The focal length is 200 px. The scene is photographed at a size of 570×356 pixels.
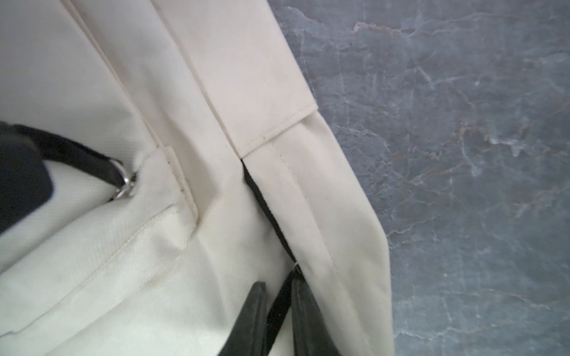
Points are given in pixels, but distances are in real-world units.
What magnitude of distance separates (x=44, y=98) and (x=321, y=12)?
132 millimetres

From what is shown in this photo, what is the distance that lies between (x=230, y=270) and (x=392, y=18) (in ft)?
0.503

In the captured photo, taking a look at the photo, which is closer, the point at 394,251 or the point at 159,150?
the point at 159,150

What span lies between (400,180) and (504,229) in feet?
0.209

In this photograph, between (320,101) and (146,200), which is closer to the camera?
(146,200)

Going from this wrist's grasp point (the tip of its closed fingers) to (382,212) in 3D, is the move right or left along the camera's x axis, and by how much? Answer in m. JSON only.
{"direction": "right", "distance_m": 0.057}

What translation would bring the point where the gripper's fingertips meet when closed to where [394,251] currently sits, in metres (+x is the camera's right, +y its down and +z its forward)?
(0.064, -0.012, 0.016)

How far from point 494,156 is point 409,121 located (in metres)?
0.051

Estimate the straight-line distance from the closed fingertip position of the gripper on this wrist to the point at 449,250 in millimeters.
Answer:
97

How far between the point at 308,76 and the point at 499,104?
0.357 ft

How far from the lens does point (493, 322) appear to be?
11.1cm

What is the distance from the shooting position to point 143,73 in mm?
85

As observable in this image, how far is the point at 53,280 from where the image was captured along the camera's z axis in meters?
0.069

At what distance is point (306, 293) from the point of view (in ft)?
0.270

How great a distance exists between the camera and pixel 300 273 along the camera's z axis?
0.091 meters

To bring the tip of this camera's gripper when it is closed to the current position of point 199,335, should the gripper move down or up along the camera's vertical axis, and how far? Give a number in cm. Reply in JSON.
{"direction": "down", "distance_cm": 1.9}

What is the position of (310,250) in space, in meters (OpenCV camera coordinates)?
(0.014, 0.030, 0.087)

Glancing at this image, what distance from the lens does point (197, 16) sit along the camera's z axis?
8.8 cm

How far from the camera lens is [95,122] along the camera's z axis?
76 millimetres

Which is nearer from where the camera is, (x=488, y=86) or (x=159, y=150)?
(x=159, y=150)

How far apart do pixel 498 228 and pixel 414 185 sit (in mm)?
52

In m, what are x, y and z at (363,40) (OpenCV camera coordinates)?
(0.047, -0.072, 0.112)

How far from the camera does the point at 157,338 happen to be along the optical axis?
0.304ft

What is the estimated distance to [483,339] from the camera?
11.1 cm

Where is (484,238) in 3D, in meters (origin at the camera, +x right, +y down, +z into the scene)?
(0.115, 0.032, 0.112)
